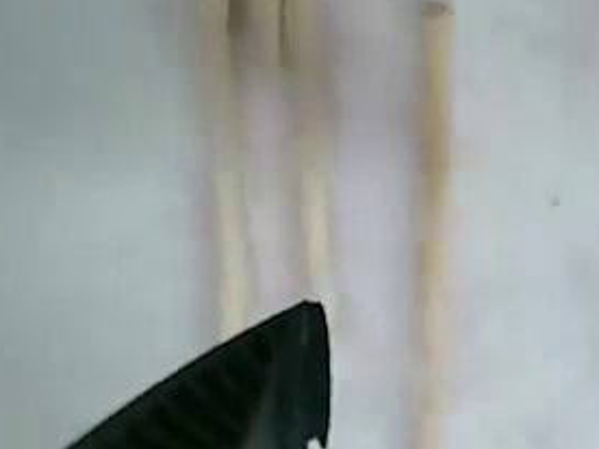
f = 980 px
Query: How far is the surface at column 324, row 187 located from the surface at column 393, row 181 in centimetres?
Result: About 1.4 cm, straight-line.
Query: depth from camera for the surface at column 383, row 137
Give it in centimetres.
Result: 19.3 cm from the camera.
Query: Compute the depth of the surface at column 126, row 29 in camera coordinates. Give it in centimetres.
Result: Approximately 18.6 cm.
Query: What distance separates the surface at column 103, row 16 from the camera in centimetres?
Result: Looks like 18.5 cm.
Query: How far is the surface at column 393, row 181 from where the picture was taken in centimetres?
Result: Depth: 19.6 cm.
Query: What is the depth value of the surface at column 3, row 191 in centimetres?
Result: The surface at column 3, row 191 sits about 19.6 cm away.
